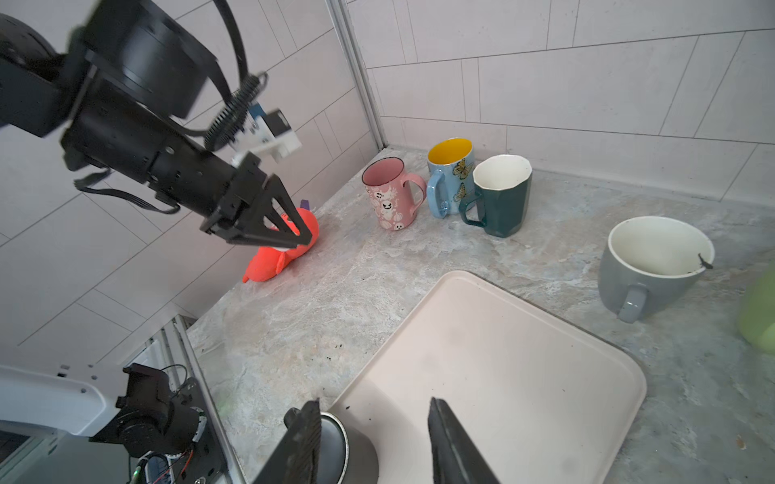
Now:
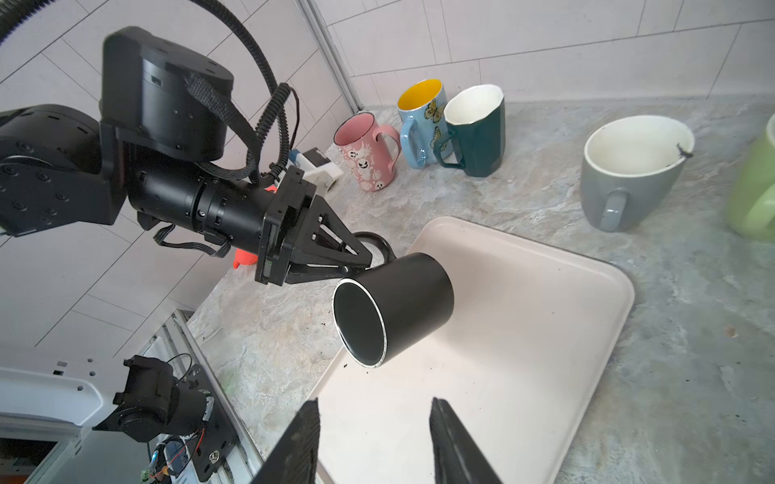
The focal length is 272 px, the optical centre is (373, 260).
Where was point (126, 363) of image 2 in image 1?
[125, 370]
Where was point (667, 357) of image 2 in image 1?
[676, 459]
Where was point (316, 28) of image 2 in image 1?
[356, 69]
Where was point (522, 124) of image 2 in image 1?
[542, 192]
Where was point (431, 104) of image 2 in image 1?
[461, 163]
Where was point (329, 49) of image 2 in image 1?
[365, 89]
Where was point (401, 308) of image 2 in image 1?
moved
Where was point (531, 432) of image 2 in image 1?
out of view
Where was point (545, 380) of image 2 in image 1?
[552, 461]
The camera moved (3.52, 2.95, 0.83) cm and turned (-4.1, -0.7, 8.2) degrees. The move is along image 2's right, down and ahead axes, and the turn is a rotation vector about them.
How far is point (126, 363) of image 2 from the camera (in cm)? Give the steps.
Match in image 1: (125, 370)
Lens distortion: small, but non-square pixels can throw off triangulation
Depth by eye ≈ 37.2 cm
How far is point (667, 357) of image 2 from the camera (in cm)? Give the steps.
Match in image 1: (676, 459)
Lens distortion: small, but non-square pixels can throw off triangulation
Depth by eye ≈ 25.8 cm
